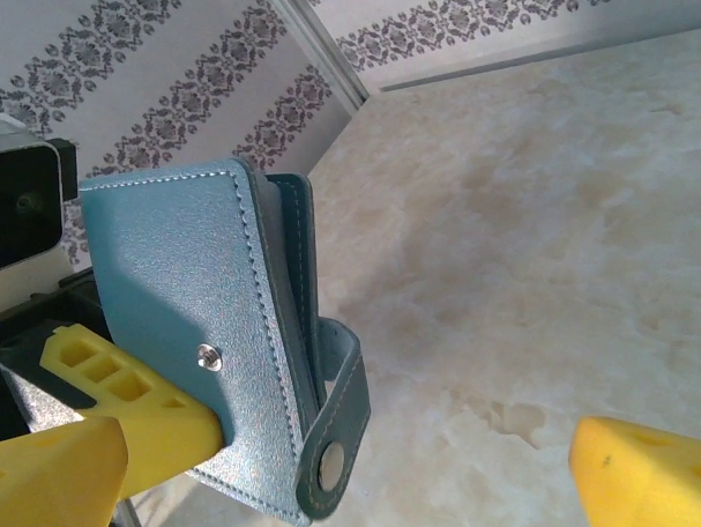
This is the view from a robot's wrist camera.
In this image, the depth of the spot at (241, 475) is roughly 136 mm.
The depth at the spot at (196, 216) is 111 mm.
The spot at (204, 383) appears at a camera distance of 132 mm.
The camera sees the spot at (290, 312) at a depth of 115 mm.
The camera sees the spot at (289, 393) at a depth of 115 mm.
The range from the camera to the spot at (371, 289) is 493 mm.
The depth at the spot at (320, 149) is 864 mm.
